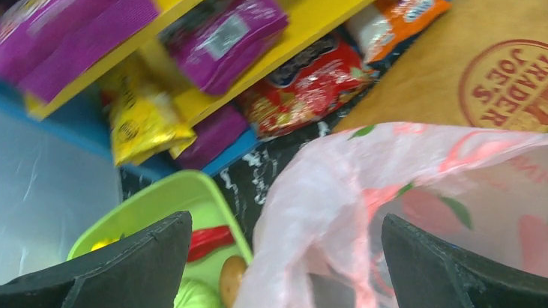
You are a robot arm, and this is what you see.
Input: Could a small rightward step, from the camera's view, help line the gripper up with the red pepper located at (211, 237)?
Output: no
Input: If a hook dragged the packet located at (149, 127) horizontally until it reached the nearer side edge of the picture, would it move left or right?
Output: left
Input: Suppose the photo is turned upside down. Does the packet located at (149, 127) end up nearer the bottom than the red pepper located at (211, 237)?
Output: yes
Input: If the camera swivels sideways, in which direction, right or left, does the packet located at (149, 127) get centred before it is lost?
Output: left
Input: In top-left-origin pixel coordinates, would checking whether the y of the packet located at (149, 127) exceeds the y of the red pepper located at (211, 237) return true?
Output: no
